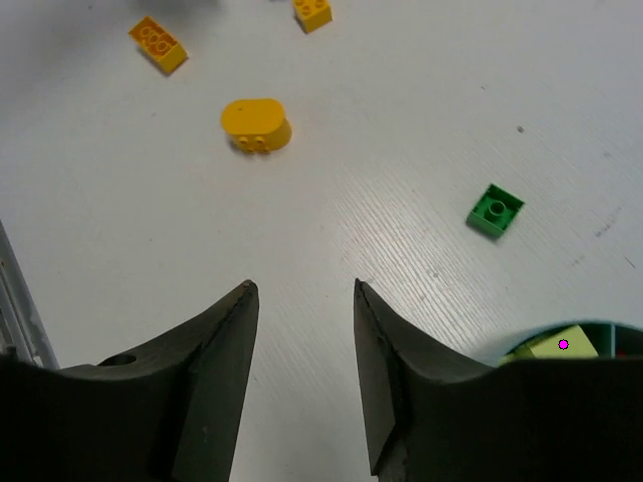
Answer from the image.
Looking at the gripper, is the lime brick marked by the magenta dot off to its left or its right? Going by the photo, right.
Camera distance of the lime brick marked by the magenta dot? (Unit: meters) Looks like 0.224 meters.
